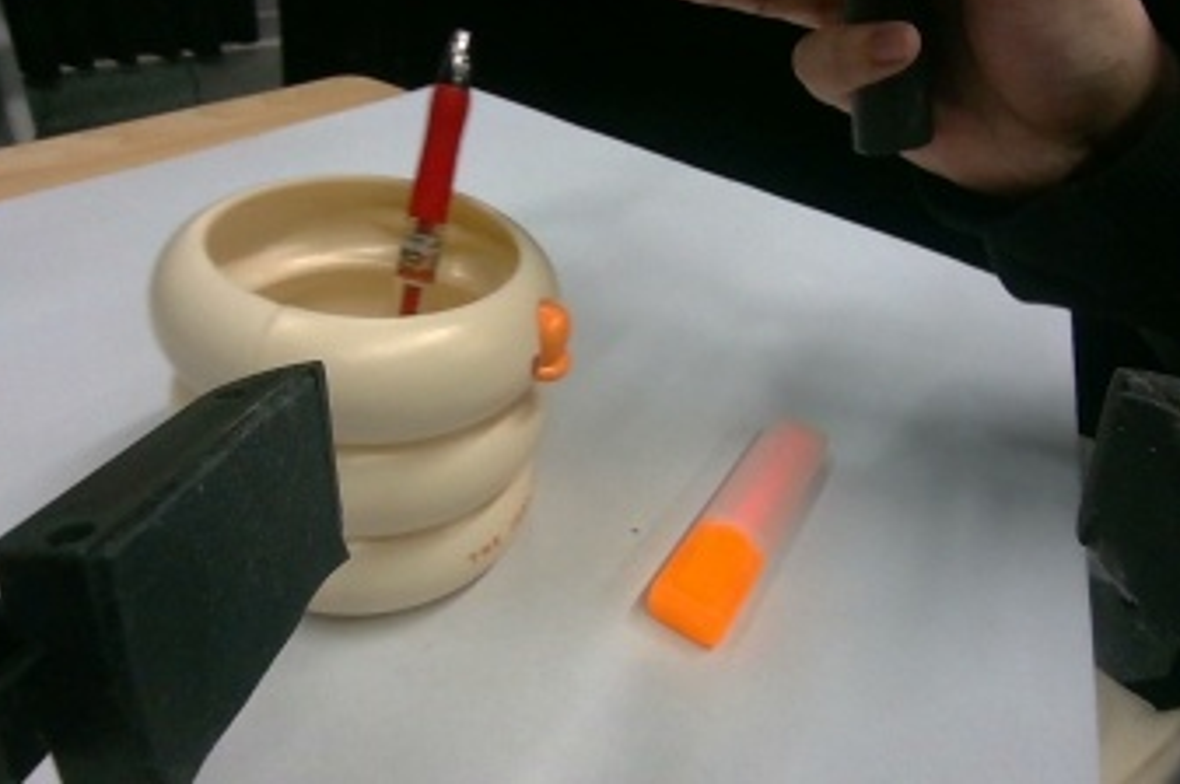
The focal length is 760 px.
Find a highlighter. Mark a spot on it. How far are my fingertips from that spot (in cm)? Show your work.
Where the fingertips would meet: pixel (701, 415), depth ≈ 11.4 cm
Highlighter: pixel (744, 530), depth ≈ 25.7 cm
Ahead = object depth - fingertip depth = 25.7 - 11.4 = 14.3 cm
Right of the fingertips ≈ 2.6 cm
Down from the fingertips ≈ 4.8 cm
Straight-line distance = √(ahead² + right² + down²) = √(14.3² + 2.6² + 4.8²) = 15.3 cm
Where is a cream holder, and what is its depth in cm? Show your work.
Pixel: (246, 250)
Opposite edges: (275, 183), (500, 550)
Size in the image = √((500 - 275)² + (550 - 183)²) = 430 px
True size ≈ 12.4 cm
Depth = focal length · true size / size in the image = 760 · 12.4 / 430 = 21.9 cm
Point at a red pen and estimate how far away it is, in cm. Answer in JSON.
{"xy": [453, 75], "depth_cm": 21.6}
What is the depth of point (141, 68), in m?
2.159
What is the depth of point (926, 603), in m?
0.268
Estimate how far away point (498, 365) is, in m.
0.184
